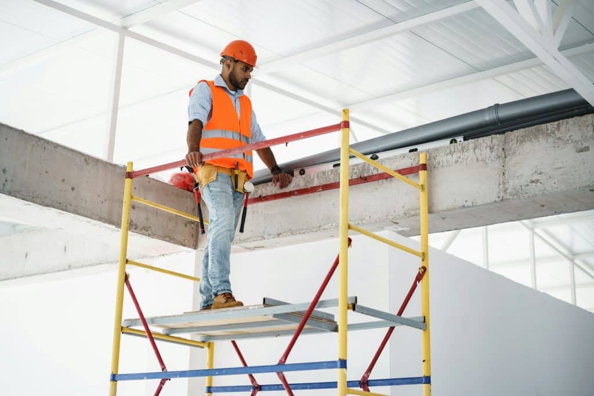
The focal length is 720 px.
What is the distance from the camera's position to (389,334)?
623 centimetres

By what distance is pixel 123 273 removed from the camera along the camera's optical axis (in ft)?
22.6

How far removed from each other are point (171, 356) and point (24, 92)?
5.23 meters

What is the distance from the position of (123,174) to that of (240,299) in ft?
9.64

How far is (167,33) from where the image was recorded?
1019cm

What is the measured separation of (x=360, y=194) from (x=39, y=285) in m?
9.51

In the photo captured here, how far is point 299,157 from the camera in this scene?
14.8 metres

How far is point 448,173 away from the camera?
287 inches

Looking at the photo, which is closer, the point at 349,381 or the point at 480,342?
the point at 349,381

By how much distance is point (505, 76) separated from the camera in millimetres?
11039

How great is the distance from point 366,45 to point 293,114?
2865 mm

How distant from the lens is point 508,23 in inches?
236

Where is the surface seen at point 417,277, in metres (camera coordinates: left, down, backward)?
(-1.07, 0.70, -6.32)

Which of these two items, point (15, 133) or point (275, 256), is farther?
point (275, 256)

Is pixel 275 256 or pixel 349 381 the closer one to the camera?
pixel 349 381

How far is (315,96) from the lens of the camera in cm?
1206

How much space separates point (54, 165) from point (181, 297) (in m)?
2.90

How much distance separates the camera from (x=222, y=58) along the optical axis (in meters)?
7.02

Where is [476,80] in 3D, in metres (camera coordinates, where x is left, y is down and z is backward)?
(-2.70, -1.77, -10.79)

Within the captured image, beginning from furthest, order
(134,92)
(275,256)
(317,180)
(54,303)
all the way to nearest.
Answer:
1. (54,303)
2. (134,92)
3. (275,256)
4. (317,180)

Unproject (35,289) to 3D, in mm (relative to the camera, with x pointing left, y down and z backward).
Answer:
(5428, 1894, -14875)

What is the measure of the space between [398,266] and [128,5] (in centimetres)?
482

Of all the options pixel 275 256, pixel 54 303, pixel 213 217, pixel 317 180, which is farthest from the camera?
pixel 54 303
